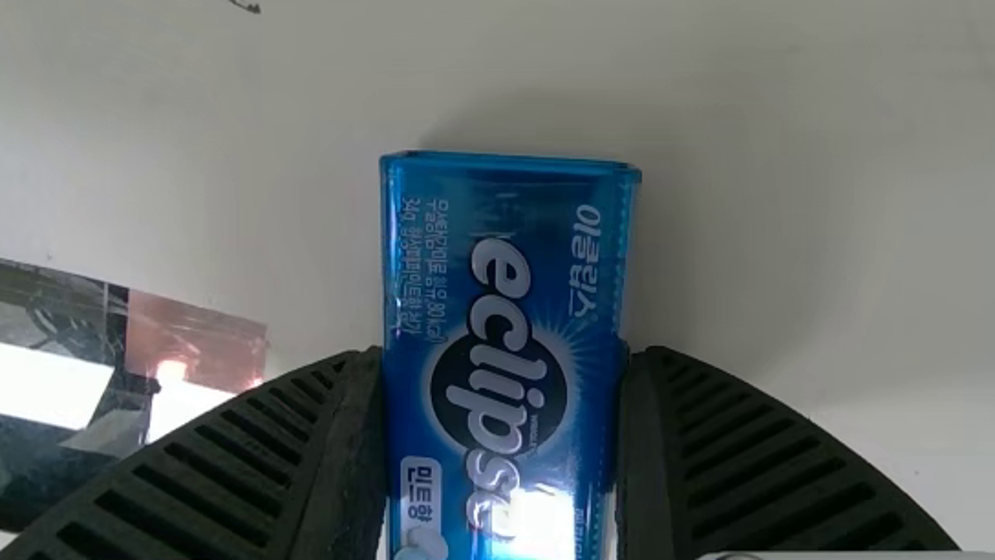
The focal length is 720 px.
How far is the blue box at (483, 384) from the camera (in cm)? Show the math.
Actual size ≈ 3.5 cm
Edge pixels: (383, 379), (616, 391)
Size in pixels = √((616 - 383)² + (391 - 379)²) = 233 px
Depth = focal length × actual size / size in pixels = 720 × 3.5 / 233 = 10.8 cm
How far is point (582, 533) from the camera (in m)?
0.120
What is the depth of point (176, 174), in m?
0.130
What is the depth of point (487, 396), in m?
0.109
